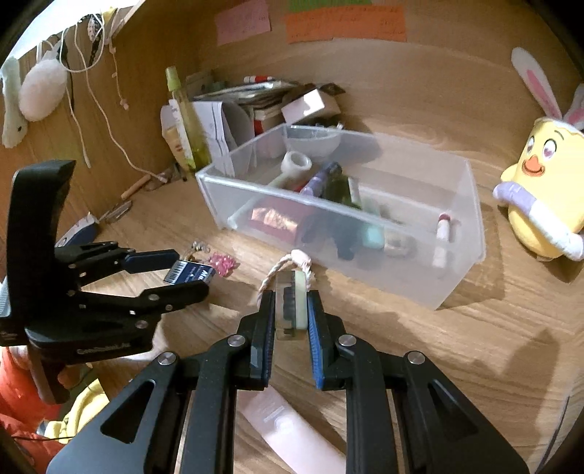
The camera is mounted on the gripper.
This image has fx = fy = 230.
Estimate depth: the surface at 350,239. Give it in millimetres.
~159mm.

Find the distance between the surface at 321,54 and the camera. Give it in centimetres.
~27.8cm.

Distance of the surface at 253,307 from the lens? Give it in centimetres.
~18.6cm.

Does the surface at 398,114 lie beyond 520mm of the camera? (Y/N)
N.

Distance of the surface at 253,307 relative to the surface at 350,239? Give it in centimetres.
~9.8cm.

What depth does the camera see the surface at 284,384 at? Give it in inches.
~5.4in.

